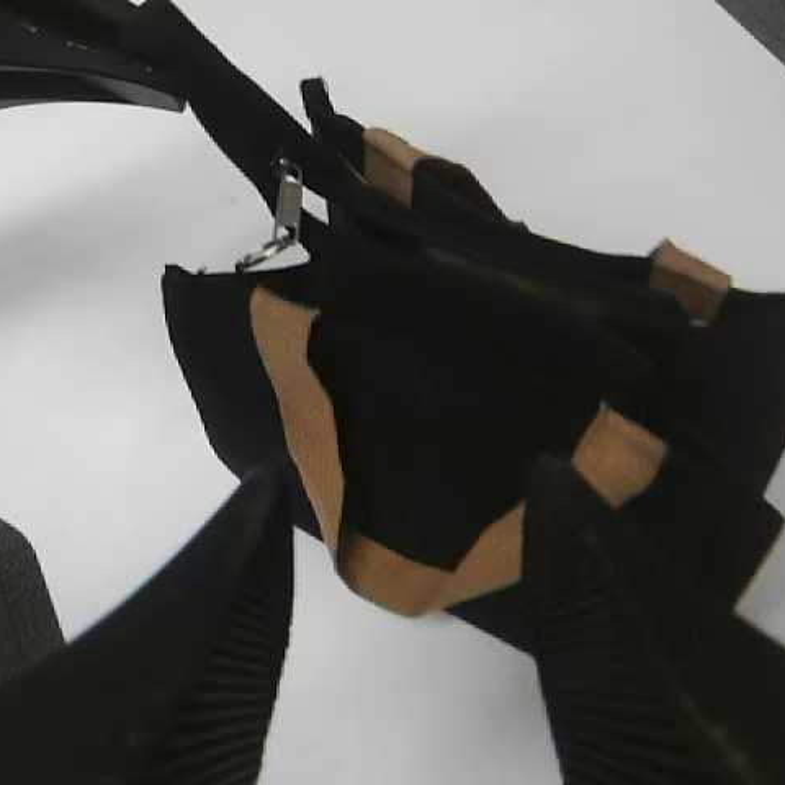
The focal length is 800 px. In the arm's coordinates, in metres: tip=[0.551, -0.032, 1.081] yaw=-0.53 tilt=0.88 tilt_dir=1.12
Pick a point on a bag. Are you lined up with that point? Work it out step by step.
Bag: at (463, 376)
Spot straight below the gripper: (464, 685)
Gap right in the image ~ 0.008 m
Gap up in the image ~ 0.093 m
Image right, in the arm's axes = (cos(yaw), sin(yaw)) = (cos(-0.53), sin(-0.53)) = (0.863, -0.506)
Image up, in the arm's axes = (-sin(yaw), cos(yaw)) = (0.506, 0.863)
Move = gap right * image right + gap up * image up = 0.008 * (0.863, -0.506) + 0.093 * (0.506, 0.863) = (0.054, 0.076) m
Goal = tip + move = (0.551, -0.032) + (0.054, 0.076) = (0.605, 0.044) m
Distance to move = sqrt(0.054**2 + 0.076**2) = 0.093 m
Lined up (within 0.02 m)? 0.093 >= 0.02, so no
